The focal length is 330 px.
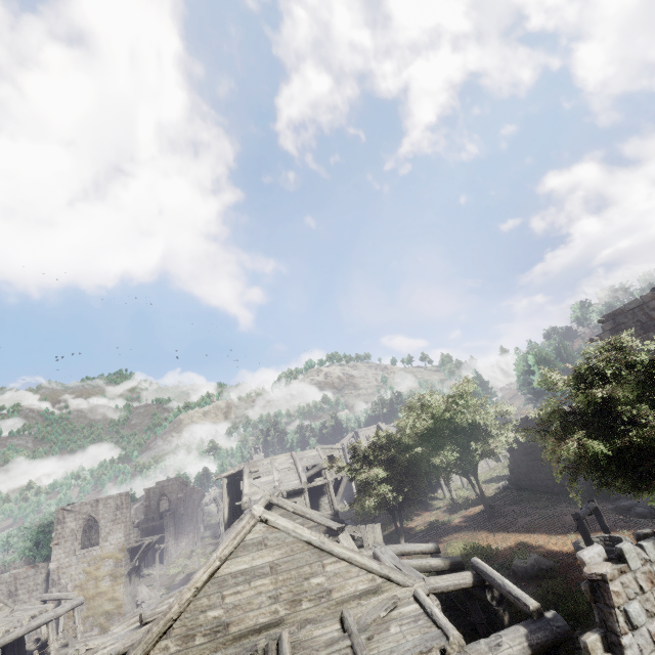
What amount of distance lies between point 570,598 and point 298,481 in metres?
19.2

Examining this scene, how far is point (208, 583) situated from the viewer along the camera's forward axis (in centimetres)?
956

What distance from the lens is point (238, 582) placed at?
966 centimetres

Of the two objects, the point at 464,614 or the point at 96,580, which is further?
the point at 96,580

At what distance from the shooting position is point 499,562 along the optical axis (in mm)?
14992

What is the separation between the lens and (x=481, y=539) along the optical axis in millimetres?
17516

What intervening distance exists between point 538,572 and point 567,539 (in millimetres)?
3393

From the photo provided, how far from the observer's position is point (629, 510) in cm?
1688

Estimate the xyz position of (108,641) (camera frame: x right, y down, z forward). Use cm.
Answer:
(-842, 1208, 1262)

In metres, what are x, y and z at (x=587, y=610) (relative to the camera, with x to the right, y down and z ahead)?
(8.52, 9.25, 10.71)

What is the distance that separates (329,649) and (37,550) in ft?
156

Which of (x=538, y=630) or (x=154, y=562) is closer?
(x=538, y=630)

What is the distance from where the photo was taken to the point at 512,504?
69.1ft

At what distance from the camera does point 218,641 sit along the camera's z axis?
359 inches

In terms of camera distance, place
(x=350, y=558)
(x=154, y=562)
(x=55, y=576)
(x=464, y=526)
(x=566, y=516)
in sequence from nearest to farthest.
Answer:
(x=350, y=558), (x=566, y=516), (x=464, y=526), (x=55, y=576), (x=154, y=562)

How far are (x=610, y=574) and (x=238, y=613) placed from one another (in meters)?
9.44

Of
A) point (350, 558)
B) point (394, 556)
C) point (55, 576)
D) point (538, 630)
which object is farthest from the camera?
point (55, 576)

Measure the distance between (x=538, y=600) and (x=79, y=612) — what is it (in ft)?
93.9

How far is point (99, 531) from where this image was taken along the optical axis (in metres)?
32.1

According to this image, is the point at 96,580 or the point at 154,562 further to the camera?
the point at 154,562

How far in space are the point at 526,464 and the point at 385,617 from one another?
63.1ft

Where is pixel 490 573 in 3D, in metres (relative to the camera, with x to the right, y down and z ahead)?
(4.99, 7.52, 10.01)

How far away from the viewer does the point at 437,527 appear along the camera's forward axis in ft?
74.6
